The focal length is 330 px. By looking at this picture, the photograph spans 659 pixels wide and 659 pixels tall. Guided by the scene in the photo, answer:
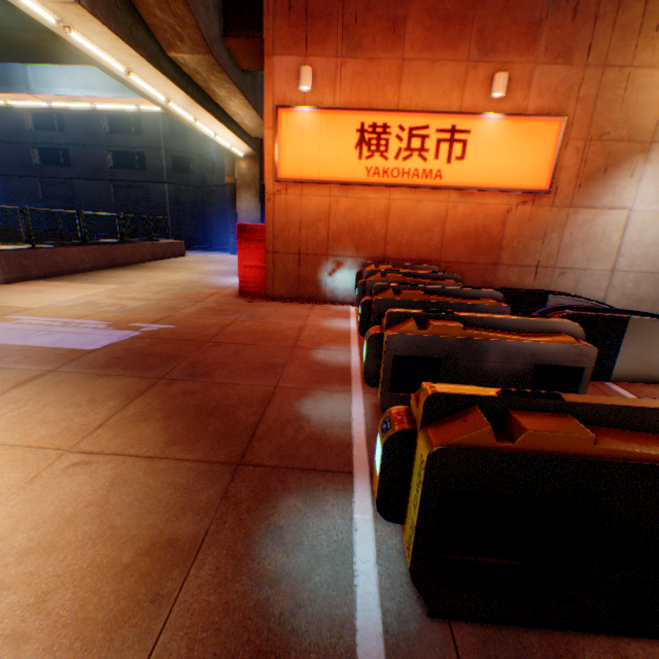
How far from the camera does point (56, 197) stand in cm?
3322

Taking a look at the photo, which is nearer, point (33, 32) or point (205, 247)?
point (33, 32)

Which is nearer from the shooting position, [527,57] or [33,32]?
[527,57]

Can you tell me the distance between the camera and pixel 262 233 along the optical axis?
29.7ft

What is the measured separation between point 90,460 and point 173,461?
0.69 m

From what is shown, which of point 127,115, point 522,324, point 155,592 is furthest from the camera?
point 127,115

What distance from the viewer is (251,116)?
15.2 meters

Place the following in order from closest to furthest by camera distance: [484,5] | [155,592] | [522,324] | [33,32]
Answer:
[155,592] → [522,324] → [484,5] → [33,32]

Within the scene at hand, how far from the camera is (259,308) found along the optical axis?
27.3 feet

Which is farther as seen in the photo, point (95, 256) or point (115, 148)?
point (115, 148)

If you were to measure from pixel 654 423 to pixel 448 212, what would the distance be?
25.7 ft

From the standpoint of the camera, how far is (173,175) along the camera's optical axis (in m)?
32.2

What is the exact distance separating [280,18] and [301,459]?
9478 millimetres

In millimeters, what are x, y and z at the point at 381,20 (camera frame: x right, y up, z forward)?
(1170, 6962, 7414)

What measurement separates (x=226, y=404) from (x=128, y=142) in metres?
37.5

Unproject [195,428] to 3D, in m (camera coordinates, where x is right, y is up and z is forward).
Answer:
(-1.35, -1.00, 3.31)

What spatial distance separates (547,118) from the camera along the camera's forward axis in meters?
7.61

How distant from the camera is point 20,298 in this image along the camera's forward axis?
8141mm

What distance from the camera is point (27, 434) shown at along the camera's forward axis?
310 centimetres

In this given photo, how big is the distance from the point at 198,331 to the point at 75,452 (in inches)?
142

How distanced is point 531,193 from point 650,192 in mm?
2916

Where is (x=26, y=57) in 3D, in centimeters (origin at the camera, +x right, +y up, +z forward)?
(-1142, 1025, 1241)

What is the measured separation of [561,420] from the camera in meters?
1.55
